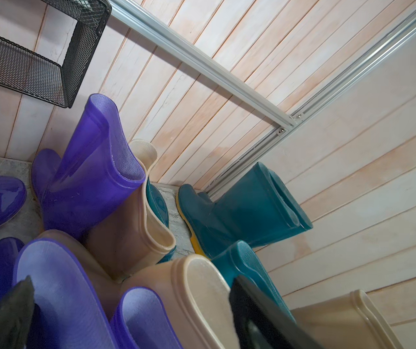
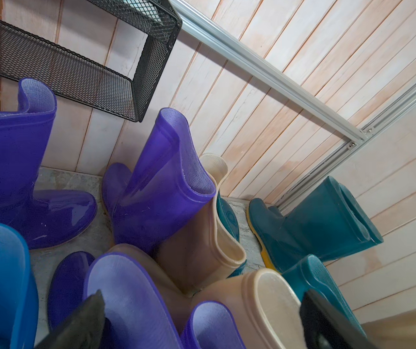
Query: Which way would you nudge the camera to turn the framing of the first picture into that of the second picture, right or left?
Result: Left.
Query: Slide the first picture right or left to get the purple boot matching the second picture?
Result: Right.
